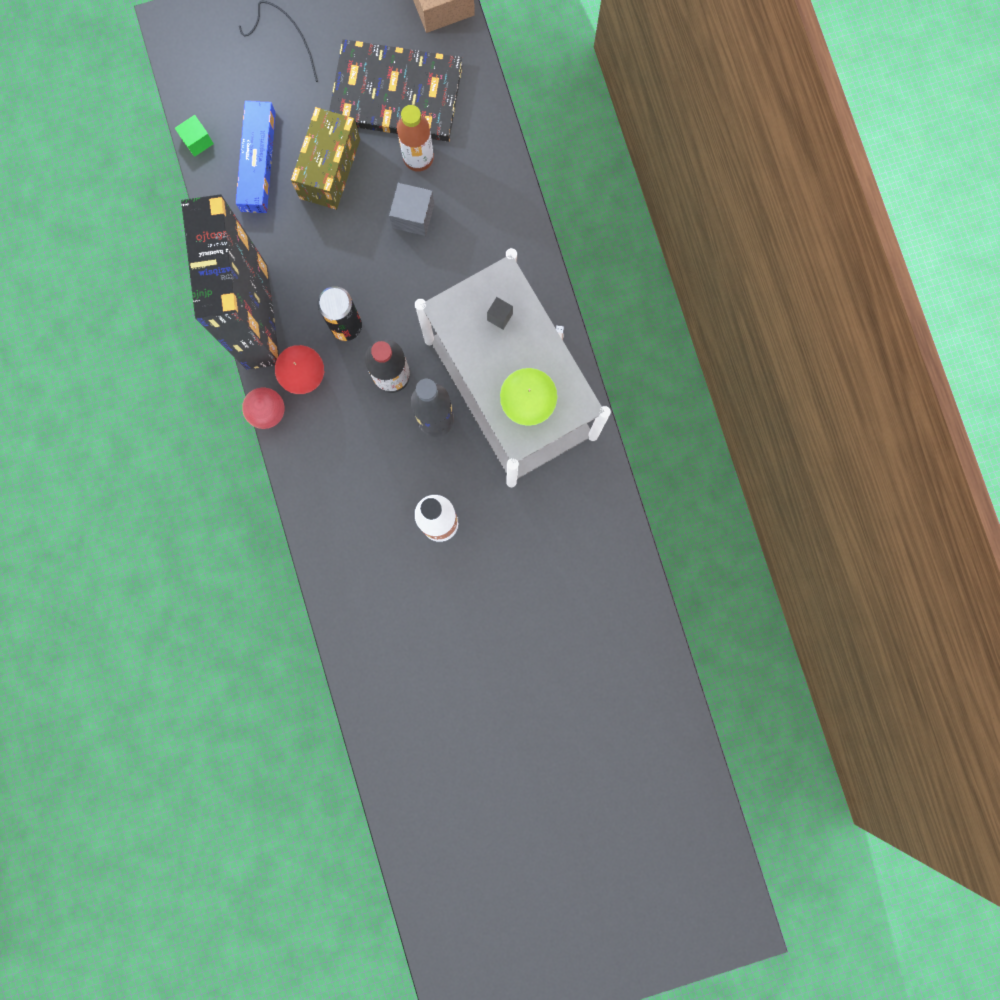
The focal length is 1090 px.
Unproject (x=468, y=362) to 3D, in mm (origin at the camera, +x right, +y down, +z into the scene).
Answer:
(-46, -201, 1594)

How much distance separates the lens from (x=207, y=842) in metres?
2.325

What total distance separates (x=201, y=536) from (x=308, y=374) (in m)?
0.802

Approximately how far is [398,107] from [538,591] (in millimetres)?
842

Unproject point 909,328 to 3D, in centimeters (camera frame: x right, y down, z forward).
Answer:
(51.1, -21.4, 136.2)

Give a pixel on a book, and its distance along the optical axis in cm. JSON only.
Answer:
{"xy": [395, 85], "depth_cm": 183.6}

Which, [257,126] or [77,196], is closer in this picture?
[257,126]

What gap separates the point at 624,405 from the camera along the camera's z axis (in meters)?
2.431

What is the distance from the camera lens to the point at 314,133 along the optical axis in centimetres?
176.8

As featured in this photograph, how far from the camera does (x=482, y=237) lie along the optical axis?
6.002ft

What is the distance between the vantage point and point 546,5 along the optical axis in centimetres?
253.8

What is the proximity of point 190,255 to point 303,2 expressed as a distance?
2.099 ft

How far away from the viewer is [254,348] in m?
1.688

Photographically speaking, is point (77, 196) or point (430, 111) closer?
point (430, 111)

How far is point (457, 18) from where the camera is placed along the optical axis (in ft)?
6.110

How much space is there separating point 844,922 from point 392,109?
73.09 inches

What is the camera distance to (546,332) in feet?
5.247

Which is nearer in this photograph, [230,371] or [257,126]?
[257,126]

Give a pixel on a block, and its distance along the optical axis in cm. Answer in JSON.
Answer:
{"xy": [194, 135], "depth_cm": 180.8}
